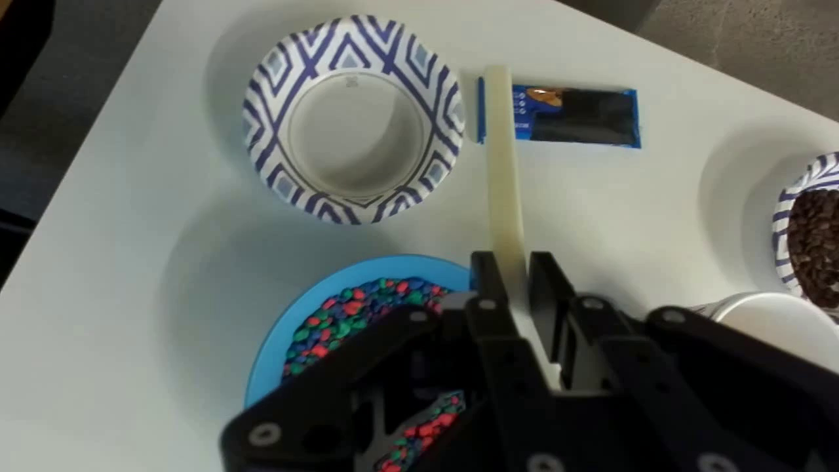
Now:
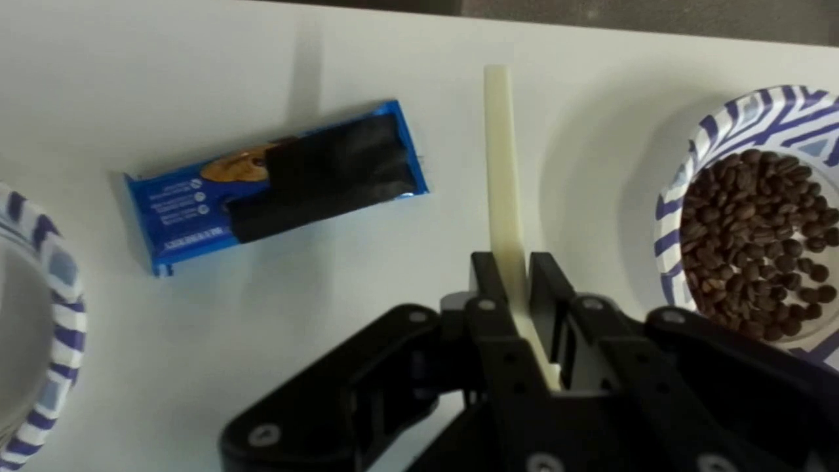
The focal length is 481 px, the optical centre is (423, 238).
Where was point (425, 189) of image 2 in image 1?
[638, 145]
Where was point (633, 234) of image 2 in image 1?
[750, 217]
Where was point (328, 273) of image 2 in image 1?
[569, 174]
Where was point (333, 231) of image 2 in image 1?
[578, 152]
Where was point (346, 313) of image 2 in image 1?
[573, 201]
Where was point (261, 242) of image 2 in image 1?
[541, 143]
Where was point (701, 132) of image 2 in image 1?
[816, 162]
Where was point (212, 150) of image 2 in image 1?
[523, 82]
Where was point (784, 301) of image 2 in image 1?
[832, 287]
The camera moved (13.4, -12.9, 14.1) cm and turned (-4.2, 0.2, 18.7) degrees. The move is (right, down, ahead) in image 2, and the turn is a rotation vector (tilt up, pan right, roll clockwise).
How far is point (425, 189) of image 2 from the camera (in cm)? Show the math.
Same point in image 1: (638, 145)
Lens distortion: small
With the camera's turn undone = (638, 145) rotated by (4.2, -0.2, -18.7) degrees = (593, 43)
Parallax in x = 593 − 425 = 168 px
Pixels from centre = 593 − 423 = 170 px
Depth = (focal length × move right − pixels from centre × move ahead) ÷ parallax = (481 × 13.4 − 170 × 14.1) ÷ 168 = (6445.4 − 2397) ÷ 168 = 4048.4 ÷ 168 = 24.1 cm
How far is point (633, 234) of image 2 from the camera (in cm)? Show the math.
Same point in image 1: (750, 217)
Lens distortion: small
With the camera's turn undone = (750, 217) rotated by (4.2, -0.2, -18.7) degrees = (722, 77)
Parallax in y = 77 − 234 = -157 px
Pixels from centre = 77 − 238 = -161 px
Depth = (focal length × move down − pixels from centre × move ahead) ÷ parallax = (481 × (-12.9) − (-161) × 14.1) ÷ (-157) = (-6204.9 − (-2270.1)) ÷ (-157) = -3934.8 ÷ (-157) = 25.1 cm
